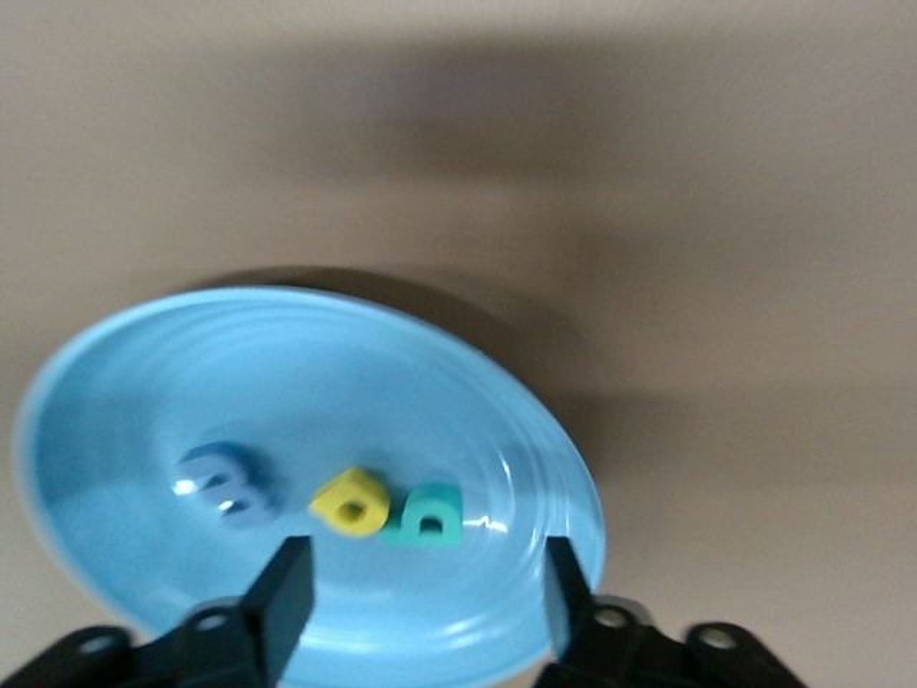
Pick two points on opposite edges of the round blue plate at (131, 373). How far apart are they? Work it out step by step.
Actual span: about 18.9 cm
Opposite edges: (22, 488), (595, 488)
Span in the image = 595 - 22 = 573 px
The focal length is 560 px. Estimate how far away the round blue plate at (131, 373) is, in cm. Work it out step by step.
Distance from the camera = focal length * actual span / span in the image = 560 * 18.9 / 573 = 18.5 cm
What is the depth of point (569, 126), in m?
0.139
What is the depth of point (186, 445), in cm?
19.6
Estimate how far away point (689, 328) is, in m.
0.165
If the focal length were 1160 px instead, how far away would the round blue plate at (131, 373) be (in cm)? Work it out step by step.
Distance from the camera = focal length * actual span / span in the image = 1160 * 18.9 / 573 = 38.3 cm
